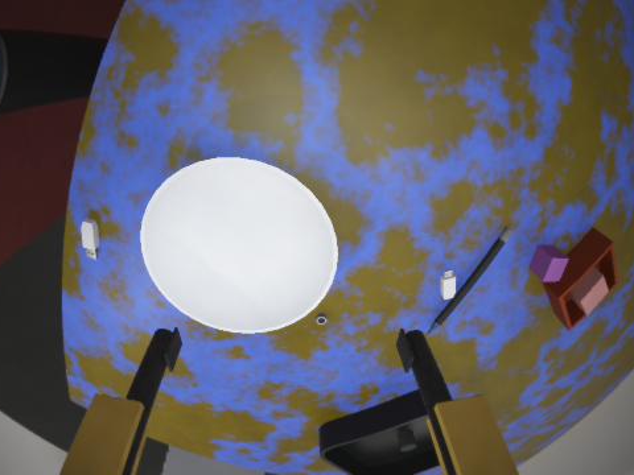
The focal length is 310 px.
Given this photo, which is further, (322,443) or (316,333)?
(322,443)

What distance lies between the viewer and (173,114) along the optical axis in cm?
20.1

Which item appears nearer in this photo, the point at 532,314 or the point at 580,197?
the point at 580,197

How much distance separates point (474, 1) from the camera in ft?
0.558

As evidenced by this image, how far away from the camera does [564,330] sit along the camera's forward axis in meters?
0.343

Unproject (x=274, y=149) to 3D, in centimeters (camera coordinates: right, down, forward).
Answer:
(-3.1, -6.4, 21.9)

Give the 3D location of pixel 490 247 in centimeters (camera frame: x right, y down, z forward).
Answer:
(16.5, 0.9, 26.8)

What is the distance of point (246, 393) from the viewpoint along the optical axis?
0.349 metres

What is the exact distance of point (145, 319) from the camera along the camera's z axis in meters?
0.289

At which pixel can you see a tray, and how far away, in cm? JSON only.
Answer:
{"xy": [577, 269], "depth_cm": 25.8}

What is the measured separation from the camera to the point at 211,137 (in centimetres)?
21.2

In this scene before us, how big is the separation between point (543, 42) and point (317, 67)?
19.9cm

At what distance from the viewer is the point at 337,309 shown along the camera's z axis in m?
0.290

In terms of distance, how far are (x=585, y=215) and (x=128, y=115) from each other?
45.1 cm

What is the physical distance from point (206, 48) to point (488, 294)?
34.0cm

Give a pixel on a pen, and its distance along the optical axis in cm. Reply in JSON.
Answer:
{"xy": [473, 277], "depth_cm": 27.4}

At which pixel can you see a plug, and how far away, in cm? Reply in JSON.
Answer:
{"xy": [448, 284], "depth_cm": 27.4}

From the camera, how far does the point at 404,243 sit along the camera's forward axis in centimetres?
26.1

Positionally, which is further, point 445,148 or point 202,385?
point 202,385

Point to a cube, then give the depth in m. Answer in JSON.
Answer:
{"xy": [548, 263], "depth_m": 0.252}

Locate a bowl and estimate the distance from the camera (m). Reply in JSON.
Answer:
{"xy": [239, 244], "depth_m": 0.249}

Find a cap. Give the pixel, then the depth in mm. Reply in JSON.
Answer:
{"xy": [406, 440], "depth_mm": 394}

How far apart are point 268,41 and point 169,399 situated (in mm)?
430
